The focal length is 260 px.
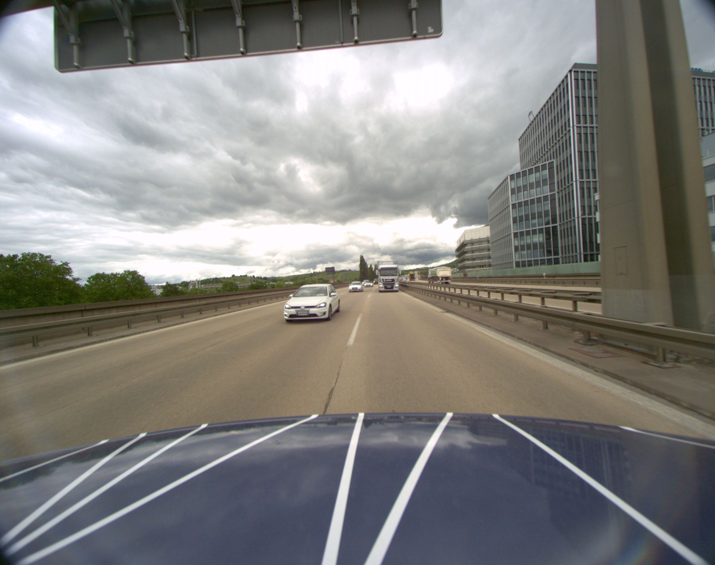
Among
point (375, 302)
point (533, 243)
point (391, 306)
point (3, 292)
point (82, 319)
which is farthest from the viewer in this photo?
point (533, 243)

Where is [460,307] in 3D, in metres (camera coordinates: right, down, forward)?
(5.01, 1.24, 12.55)

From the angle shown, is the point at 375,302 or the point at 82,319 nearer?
the point at 82,319

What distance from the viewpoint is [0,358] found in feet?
21.7

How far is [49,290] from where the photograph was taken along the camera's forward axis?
2278 inches

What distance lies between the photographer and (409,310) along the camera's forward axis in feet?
43.4

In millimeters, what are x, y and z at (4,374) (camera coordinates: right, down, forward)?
(-7394, 1920, 5606)

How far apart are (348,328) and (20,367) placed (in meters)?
7.97

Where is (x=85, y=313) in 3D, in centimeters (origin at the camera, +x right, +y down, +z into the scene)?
(-939, 108, 919)

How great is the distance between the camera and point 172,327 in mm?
10681

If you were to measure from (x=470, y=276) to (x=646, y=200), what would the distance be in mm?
55581

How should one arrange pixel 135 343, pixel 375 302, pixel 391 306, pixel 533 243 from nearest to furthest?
1. pixel 135 343
2. pixel 391 306
3. pixel 375 302
4. pixel 533 243

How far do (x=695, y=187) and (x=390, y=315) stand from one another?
9.14 m

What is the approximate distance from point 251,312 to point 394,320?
9.38m

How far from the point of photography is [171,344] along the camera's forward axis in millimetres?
7730

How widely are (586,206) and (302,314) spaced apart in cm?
7670

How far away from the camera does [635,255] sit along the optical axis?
4231 mm

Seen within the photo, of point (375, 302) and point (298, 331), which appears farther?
point (375, 302)

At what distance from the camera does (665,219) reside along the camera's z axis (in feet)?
13.9

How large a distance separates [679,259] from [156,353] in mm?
10996

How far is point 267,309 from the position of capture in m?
16.9

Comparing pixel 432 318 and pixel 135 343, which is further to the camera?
pixel 432 318

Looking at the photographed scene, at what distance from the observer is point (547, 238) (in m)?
69.7
